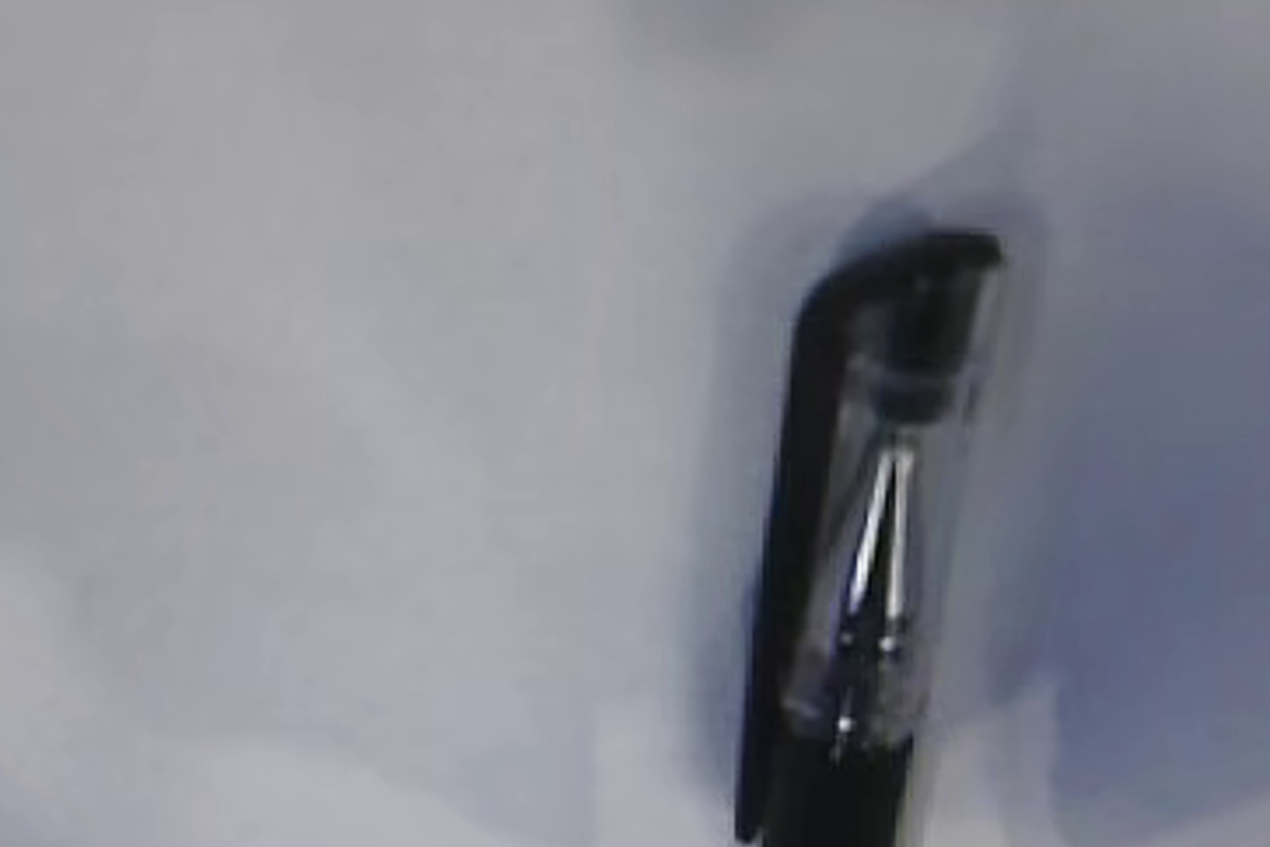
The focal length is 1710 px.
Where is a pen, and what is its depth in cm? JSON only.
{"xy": [893, 330], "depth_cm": 11.1}
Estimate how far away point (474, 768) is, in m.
0.142
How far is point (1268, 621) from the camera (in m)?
0.123
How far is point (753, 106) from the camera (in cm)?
11.4
